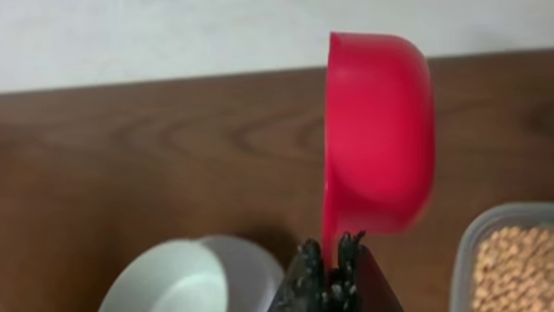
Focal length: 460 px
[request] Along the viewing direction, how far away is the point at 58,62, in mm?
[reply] 750 millimetres
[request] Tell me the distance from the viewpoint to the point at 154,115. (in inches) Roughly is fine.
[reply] 26 inches
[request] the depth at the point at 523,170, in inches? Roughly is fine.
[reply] 15 inches
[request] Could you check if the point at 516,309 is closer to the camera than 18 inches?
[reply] Yes
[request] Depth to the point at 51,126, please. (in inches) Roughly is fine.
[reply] 30 inches
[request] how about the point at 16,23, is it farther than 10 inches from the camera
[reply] Yes
